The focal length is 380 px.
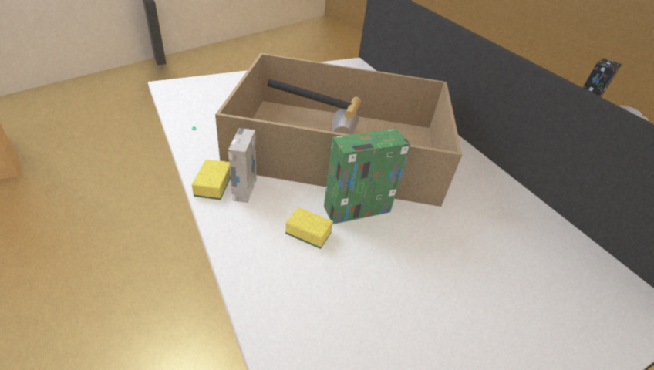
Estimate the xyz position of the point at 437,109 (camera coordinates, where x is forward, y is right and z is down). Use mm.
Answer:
(1225, 354, -240)

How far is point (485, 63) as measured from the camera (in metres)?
1.14

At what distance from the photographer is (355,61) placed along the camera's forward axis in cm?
168.5

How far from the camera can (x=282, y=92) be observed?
1.30 meters

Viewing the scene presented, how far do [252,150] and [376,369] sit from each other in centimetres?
54.6

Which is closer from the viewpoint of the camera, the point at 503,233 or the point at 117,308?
the point at 503,233

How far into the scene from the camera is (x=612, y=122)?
0.87 metres

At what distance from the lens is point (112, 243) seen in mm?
1876

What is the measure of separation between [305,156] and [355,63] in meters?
0.85

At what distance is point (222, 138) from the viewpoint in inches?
38.32

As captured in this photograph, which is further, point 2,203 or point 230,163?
point 2,203

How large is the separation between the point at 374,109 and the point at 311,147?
0.43 meters

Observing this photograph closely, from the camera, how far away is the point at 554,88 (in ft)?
3.18

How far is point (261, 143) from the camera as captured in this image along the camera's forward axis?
96.6cm

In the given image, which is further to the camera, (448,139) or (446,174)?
(448,139)

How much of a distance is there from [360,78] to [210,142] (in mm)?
509

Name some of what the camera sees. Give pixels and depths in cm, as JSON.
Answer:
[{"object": "sponge", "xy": [308, 227], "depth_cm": 85.7}, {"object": "box", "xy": [243, 164], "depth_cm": 87.4}, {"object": "cup", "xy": [344, 122], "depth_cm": 113.9}, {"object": "hammer", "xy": [318, 97], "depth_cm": 117.1}]

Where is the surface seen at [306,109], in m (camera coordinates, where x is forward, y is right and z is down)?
(1.323, -0.071, -0.262)
